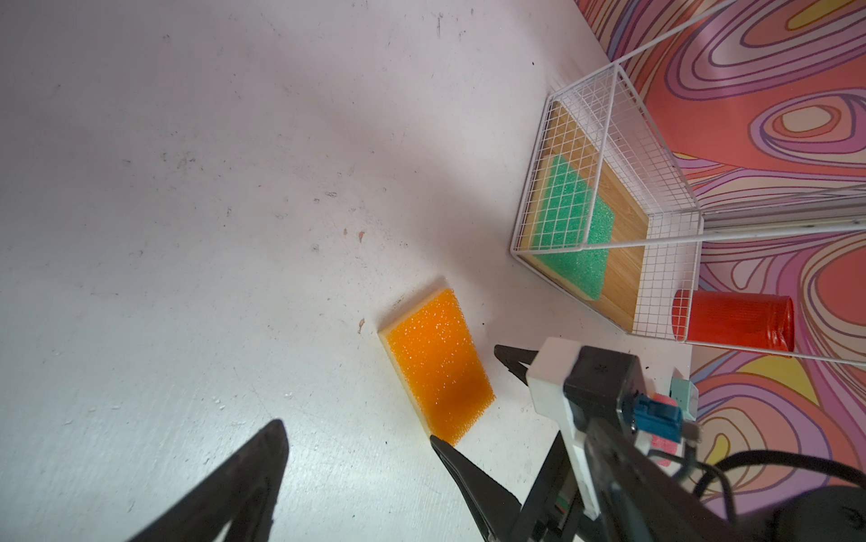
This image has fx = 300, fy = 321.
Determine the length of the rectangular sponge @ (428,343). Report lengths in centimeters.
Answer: roughly 12.1 cm
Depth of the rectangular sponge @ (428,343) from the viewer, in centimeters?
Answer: roughly 25.3 cm
